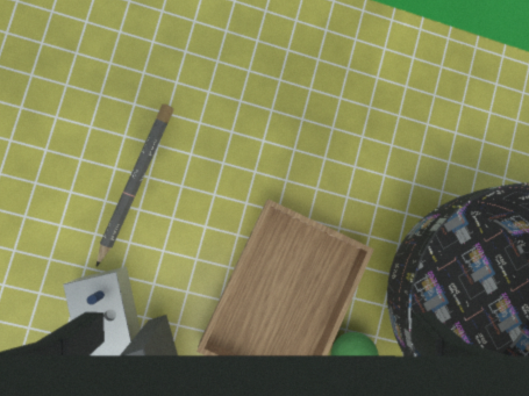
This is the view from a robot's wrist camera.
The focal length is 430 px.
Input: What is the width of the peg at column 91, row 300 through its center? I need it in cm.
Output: ~0.7 cm
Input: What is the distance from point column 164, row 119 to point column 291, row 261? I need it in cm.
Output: ~16.0 cm
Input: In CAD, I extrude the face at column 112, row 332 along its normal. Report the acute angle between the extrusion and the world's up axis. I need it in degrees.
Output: ~0 deg
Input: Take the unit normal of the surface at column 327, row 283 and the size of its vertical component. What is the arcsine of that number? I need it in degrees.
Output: ~90 deg
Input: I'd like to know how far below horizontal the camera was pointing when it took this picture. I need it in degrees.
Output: ~86 deg
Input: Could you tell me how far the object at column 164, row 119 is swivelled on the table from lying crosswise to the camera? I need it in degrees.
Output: ~67 deg
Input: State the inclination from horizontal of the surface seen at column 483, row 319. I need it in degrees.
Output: ~0 deg
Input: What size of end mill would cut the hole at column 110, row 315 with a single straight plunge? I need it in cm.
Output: ~0.9 cm
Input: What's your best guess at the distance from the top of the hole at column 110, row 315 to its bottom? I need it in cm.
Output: ~0.6 cm
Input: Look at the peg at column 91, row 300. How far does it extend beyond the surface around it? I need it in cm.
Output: ~1.8 cm
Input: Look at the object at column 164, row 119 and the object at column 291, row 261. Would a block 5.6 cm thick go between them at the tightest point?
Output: Yes
